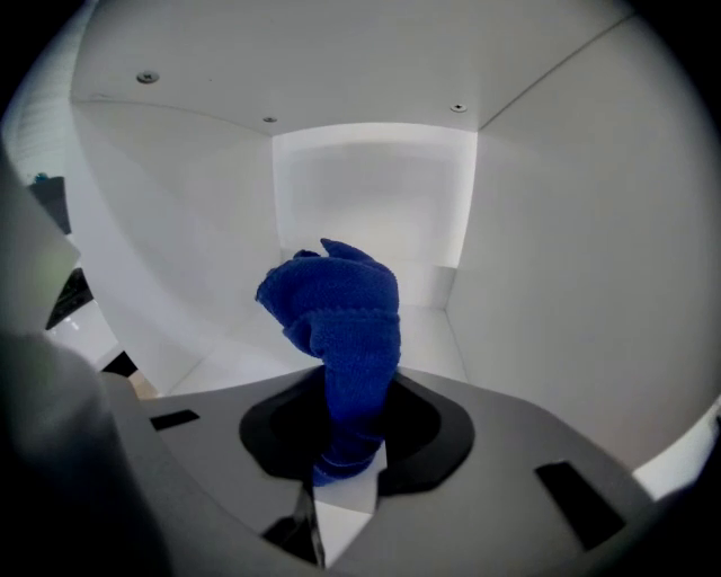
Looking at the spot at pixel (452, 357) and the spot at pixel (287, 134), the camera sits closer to the spot at pixel (452, 357).
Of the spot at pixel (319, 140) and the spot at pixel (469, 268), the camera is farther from the spot at pixel (319, 140).
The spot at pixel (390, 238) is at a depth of 8.5 in.
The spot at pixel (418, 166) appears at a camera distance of 7.1 in.
